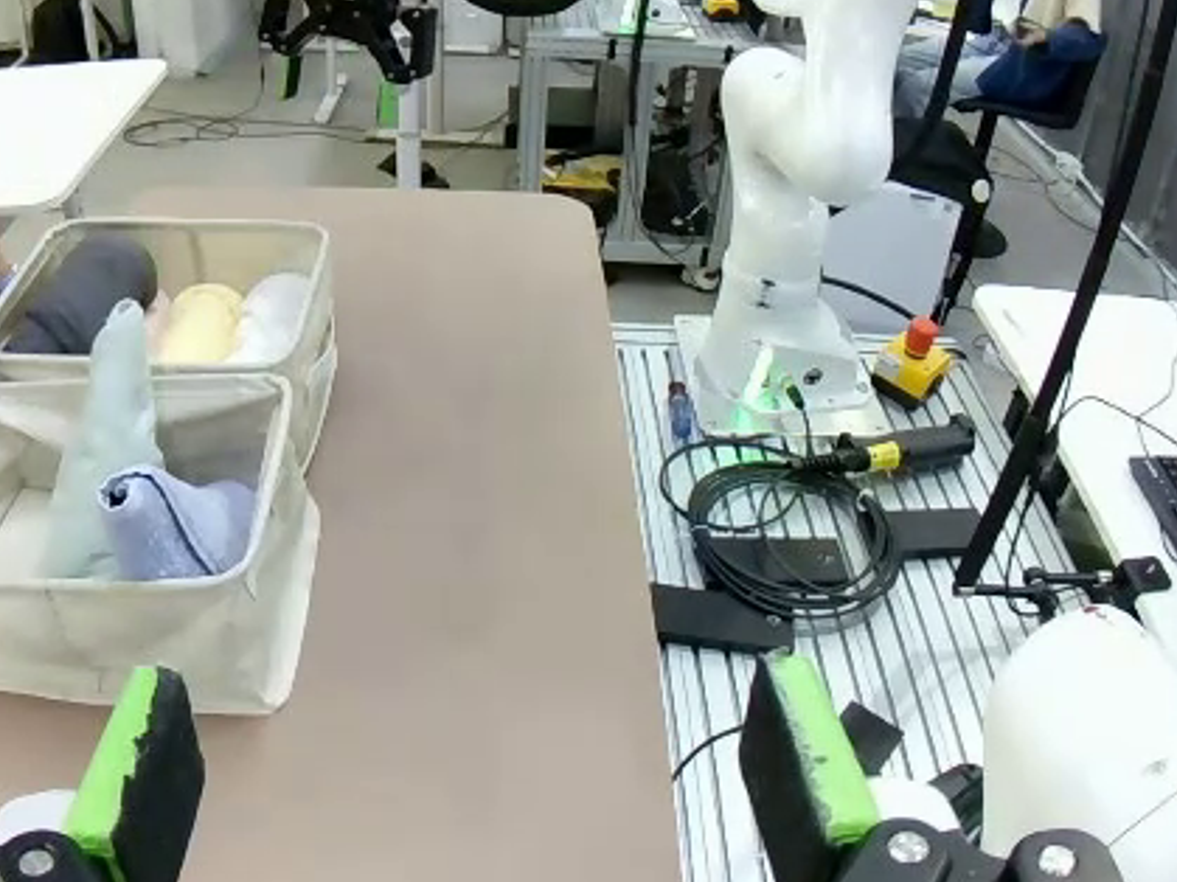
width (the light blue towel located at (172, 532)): 6.0 centimetres
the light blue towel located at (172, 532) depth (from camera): 58.8 centimetres
